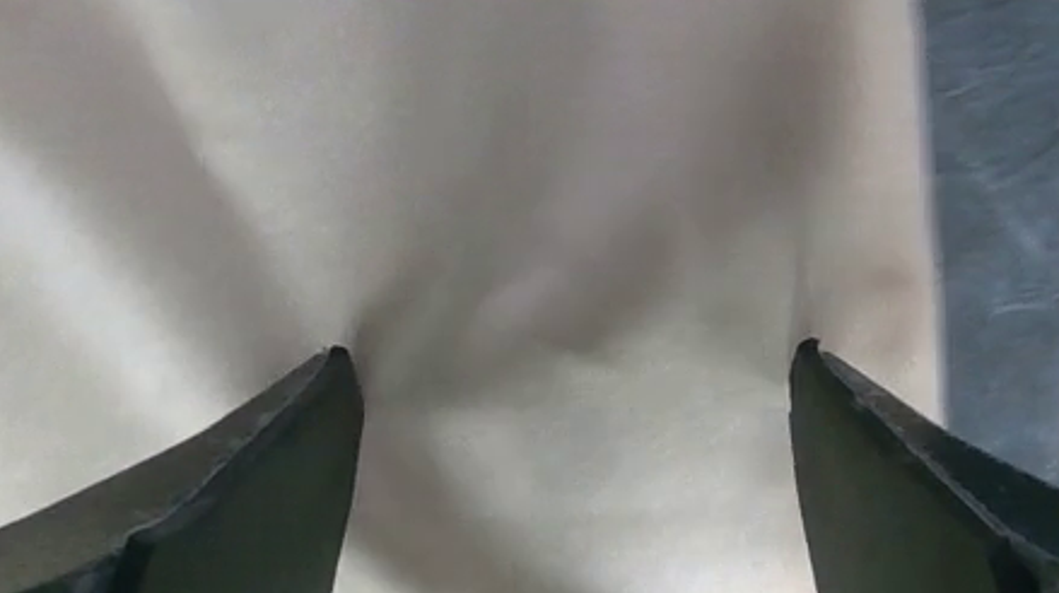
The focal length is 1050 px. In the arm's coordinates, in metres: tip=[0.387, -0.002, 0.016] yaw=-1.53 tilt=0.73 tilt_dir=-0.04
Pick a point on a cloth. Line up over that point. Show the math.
Cloth: at (194, 25)
Where the gripper would land: (568, 357)
Gap right in the picture ≈ -0.052 m
Gap up in the picture ≈ 0.049 m
Picture right, in the arm's axes = (cos(yaw), sin(yaw)) = (cos(-1.53), sin(-1.53)) = (0.041, -0.999)
Picture up, in the arm's axes = (-sin(yaw), cos(yaw)) = (0.999, 0.041)
Move = gap right × picture right + gap up × picture up = -0.052 × (0.041, -0.999) + 0.049 × (0.999, 0.041) = (0.047, 0.054) m
Goal = tip + move = (0.387, -0.002) + (0.047, 0.054) = (0.434, 0.052) m
Length of the move = √(0.047² + 0.054²) = 0.072 m
Lined up already (within 0.02 m)? 0.072 ≥ 0.02, so no
